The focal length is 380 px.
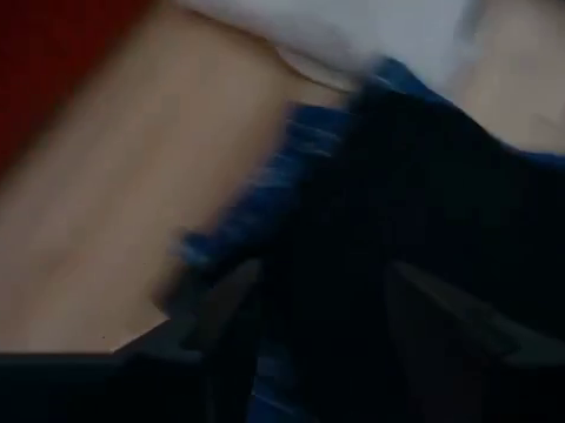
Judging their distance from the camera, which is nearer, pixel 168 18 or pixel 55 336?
pixel 55 336

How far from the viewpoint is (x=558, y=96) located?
40.1 centimetres

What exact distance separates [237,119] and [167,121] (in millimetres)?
70

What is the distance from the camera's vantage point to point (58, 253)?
34.5 centimetres

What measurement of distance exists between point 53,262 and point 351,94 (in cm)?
32.8

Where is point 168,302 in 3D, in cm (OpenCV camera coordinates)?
(-9.6, 7.8, 32.6)

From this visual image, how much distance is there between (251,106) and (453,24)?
0.715 feet

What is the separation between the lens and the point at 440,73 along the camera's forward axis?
0.396 m

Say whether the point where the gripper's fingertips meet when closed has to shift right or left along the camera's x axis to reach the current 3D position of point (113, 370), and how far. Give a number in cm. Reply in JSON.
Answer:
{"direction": "left", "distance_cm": 3.1}

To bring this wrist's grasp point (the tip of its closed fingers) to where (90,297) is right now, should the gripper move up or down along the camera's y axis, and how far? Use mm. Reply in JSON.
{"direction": "down", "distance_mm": 55}

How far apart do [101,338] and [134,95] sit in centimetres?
23.9

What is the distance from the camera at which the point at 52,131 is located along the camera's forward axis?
38.4cm

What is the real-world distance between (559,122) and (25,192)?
542 millimetres

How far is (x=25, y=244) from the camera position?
347mm

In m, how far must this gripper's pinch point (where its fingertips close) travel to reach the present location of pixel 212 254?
0.188

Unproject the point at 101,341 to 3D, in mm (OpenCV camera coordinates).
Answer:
(-151, 109, 322)

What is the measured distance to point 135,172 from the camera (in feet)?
1.215

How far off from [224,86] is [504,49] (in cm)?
31.5

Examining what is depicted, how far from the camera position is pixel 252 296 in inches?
3.50

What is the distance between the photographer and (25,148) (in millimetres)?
375

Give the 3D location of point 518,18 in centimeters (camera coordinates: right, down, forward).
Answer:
(27.6, -22.7, 43.4)

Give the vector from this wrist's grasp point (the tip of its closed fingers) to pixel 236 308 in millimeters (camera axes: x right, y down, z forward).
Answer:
(-23, -1, -33)

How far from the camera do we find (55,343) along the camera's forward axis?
0.321m
